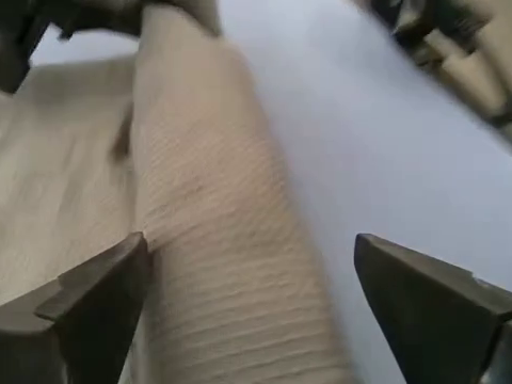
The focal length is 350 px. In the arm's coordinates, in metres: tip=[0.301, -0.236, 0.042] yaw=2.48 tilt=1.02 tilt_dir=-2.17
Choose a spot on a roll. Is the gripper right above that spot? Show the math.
Roll: at (218, 245)
Spot straight below the gripper: (252, 257)
Offset right in the picture: about -0.011 m
Offset up in the picture: about 0.004 m
Picture right, in the arm's axes = (cos(yaw), sin(yaw)) = (cos(2.48), sin(2.48)) = (-0.789, 0.614)
Picture up, in the arm's axes = (-sin(yaw), cos(yaw)) = (-0.614, -0.789)
Move = offset right * picture right + offset up * picture up = -0.011 * (-0.789, 0.614) + 0.004 * (-0.614, -0.789) = (0.006, -0.010) m
New position = tip + move = (0.301, -0.236) + (0.006, -0.010) = (0.307, -0.246) m
Length of the move = sqrt(0.006^2 + (-0.010)^2) = 0.012 m
Lined up (within 0.02 m)? 0.012 < 0.02, so yes
